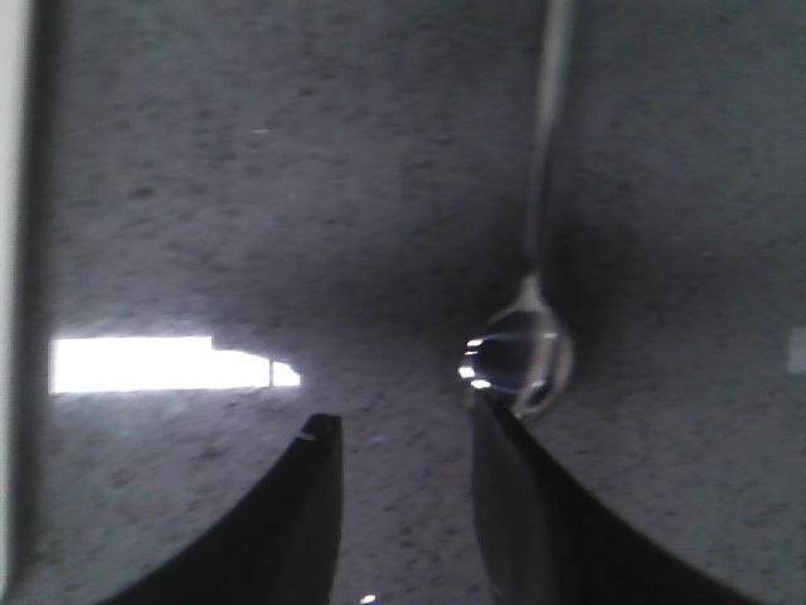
the spoon at <522, 352> lateral offset from jaws - Right: 39mm
TCP to the spoon at <522, 352> along tool axis - 96mm
